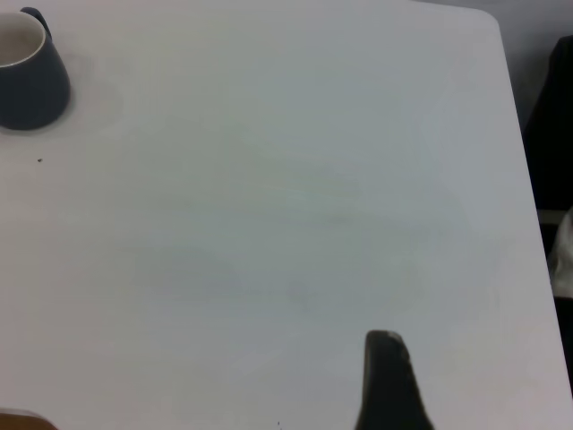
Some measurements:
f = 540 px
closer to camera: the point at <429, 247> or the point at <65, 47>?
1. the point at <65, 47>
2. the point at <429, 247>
2. the point at <429, 247>
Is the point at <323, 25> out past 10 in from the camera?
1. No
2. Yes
2. Yes
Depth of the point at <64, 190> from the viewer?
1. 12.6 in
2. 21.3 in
2. 21.3 in
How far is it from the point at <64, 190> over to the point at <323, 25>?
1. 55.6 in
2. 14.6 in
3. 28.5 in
2. 14.6 in
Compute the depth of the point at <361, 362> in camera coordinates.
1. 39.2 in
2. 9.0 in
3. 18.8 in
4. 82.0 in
3. 18.8 in
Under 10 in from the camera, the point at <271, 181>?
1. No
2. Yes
1. No
